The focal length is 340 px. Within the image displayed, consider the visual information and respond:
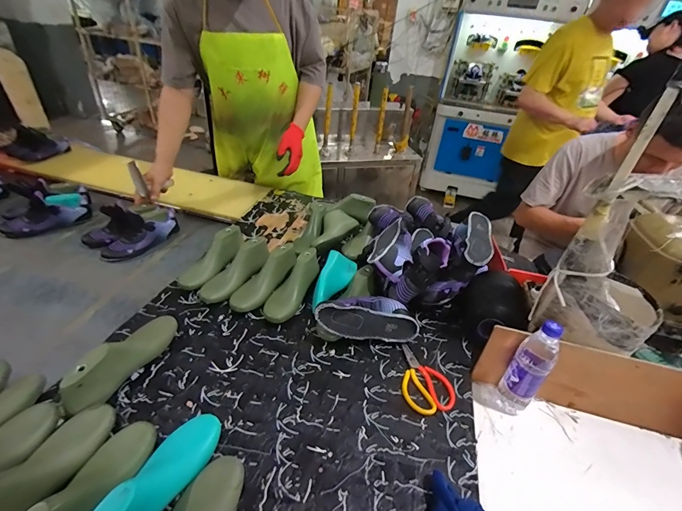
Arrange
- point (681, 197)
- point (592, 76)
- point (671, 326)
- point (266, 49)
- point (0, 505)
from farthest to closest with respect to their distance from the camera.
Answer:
point (592, 76) > point (266, 49) > point (671, 326) > point (681, 197) > point (0, 505)

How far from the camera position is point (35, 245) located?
3.453 ft

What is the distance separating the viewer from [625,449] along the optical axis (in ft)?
2.149

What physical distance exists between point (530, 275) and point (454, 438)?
0.476 meters

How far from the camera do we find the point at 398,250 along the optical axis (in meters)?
0.826

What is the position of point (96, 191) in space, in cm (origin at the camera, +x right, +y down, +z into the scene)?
(-92.6, -24.3, 129.5)

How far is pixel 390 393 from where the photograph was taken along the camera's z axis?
68.7 cm

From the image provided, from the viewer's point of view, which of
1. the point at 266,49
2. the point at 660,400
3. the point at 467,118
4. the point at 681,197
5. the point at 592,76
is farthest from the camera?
the point at 467,118

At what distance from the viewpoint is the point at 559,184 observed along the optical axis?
120.8 cm

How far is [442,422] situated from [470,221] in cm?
53.3

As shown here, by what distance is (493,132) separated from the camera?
8.332 ft

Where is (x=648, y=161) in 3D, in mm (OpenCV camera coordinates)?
(870, -266, 968)

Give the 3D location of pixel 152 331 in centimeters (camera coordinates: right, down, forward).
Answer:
(-39.6, 16.1, 72.0)

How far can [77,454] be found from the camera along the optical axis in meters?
0.522

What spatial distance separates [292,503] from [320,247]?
608 mm

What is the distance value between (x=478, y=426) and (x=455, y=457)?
10.2 centimetres

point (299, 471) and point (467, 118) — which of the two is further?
point (467, 118)

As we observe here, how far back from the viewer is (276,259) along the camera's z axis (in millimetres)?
888

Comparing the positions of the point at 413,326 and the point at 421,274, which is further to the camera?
the point at 421,274

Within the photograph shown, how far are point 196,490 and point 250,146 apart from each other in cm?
108.1

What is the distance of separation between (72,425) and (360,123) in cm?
183.1

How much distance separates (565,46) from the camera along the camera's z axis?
5.057 feet

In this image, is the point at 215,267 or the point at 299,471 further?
the point at 215,267
